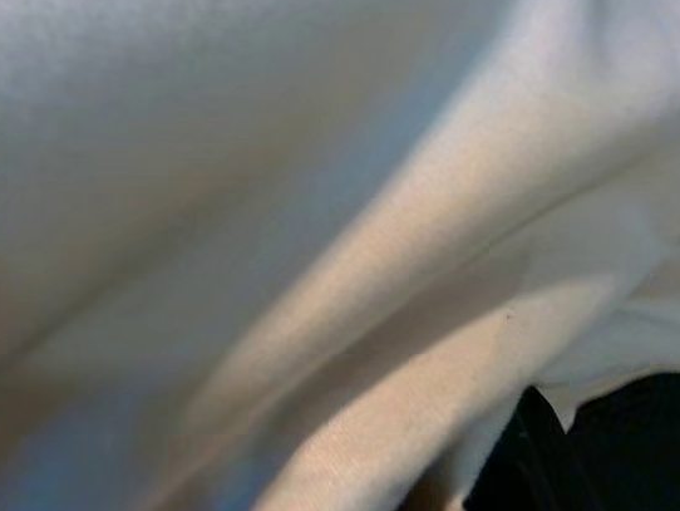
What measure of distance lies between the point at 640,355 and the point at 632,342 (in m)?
0.012

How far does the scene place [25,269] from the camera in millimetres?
90

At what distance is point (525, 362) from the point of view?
0.217 feet

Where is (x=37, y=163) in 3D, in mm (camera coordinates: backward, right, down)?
(-94, -58, -18)

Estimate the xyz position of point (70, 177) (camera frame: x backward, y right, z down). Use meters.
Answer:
(-0.097, -0.053, -0.015)

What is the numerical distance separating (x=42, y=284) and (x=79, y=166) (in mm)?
24

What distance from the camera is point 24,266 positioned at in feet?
0.295

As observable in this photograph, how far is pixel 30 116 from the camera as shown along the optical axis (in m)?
0.092

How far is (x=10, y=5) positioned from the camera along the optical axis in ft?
0.288

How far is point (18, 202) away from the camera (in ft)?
0.312

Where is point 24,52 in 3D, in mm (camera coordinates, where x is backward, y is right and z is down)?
(-89, -57, -37)

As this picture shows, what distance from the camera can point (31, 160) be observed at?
0.094 metres

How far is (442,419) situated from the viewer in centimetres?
6.3

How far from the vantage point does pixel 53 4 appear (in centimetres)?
9.0

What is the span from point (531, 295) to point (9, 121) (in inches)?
3.73
